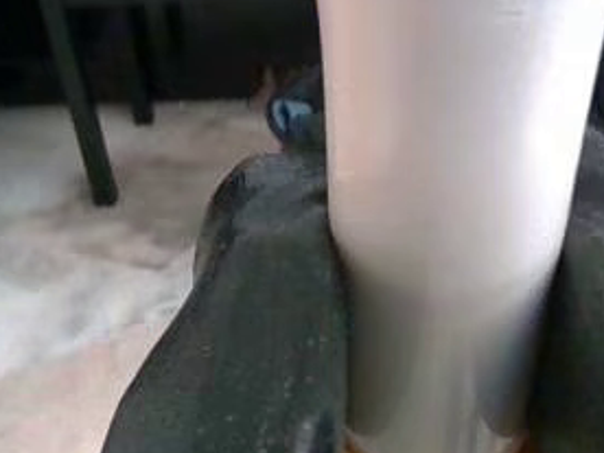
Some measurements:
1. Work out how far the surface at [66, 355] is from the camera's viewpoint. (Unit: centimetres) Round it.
117
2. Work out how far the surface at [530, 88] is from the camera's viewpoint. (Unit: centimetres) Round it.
6
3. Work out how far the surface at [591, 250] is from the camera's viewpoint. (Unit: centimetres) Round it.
8
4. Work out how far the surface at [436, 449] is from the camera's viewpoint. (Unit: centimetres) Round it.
9
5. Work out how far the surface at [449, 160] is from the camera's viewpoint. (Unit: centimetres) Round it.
7
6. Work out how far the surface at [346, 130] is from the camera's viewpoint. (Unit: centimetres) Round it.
7
